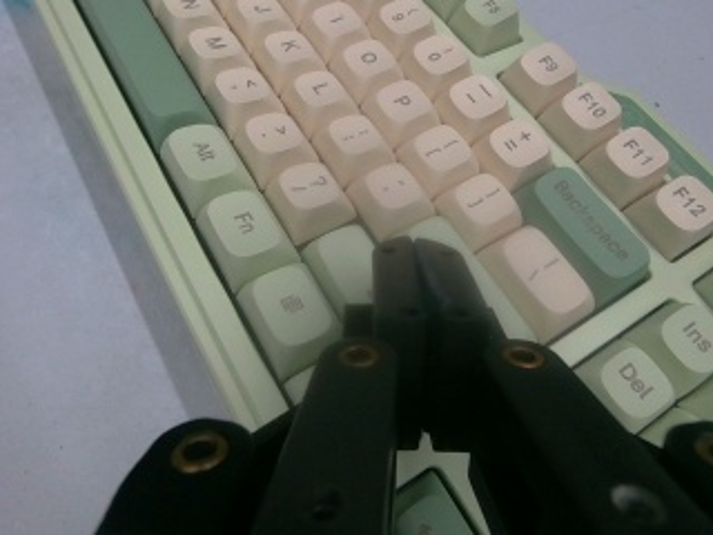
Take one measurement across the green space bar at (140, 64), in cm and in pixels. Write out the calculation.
True size ~ 1.7 cm
Endpoints: (116, 78), (171, 49)
Apparent size = sqrt((171 - 116)**2 + (78 - 49)**2) = 62 px
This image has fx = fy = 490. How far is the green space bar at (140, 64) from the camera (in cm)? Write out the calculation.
Depth = focal length * true size / apparent size = 490 * 1.7 / 62 = 13.4 cm
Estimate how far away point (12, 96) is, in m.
0.154
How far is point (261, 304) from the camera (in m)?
0.104
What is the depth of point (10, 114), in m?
0.150
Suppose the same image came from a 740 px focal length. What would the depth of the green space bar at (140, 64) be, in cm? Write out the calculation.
Depth = focal length * true size / apparent size = 740 * 1.7 / 62 = 20.3 cm
